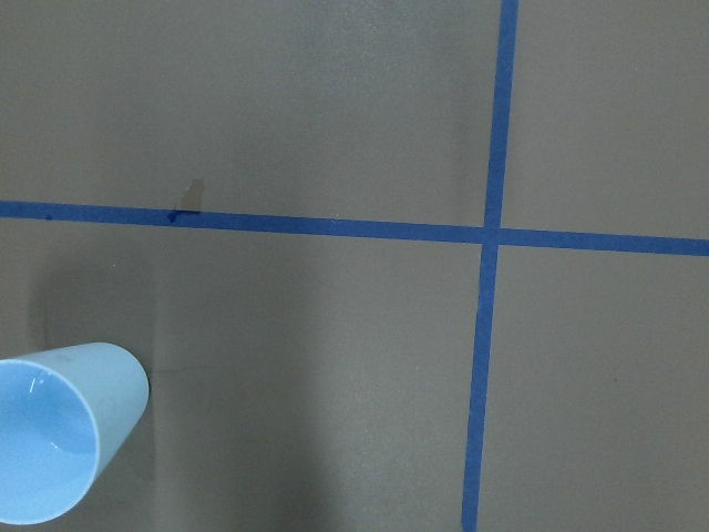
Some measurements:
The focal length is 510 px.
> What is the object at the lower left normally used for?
Holding drinks
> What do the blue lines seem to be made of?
They seem to be strips of blue adhesive tape.
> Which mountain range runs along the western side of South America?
The Andes run along the western side of South America.
> Looking at this photo, what's the depth of the cup seen at [55, 442]? Report lengths in millimetres.
293 mm.
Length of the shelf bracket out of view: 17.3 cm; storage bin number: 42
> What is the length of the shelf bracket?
17.3 cm
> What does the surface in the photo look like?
It is a flat, plain grey surface with a few dark marks on it.
